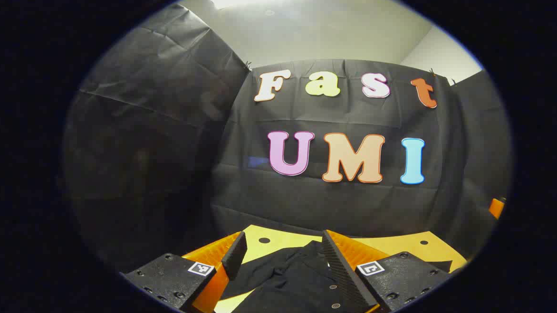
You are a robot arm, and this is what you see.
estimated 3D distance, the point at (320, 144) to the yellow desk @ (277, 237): 0.61 meters
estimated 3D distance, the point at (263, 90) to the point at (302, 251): 1.18 meters
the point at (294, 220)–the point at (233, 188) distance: 0.47 meters
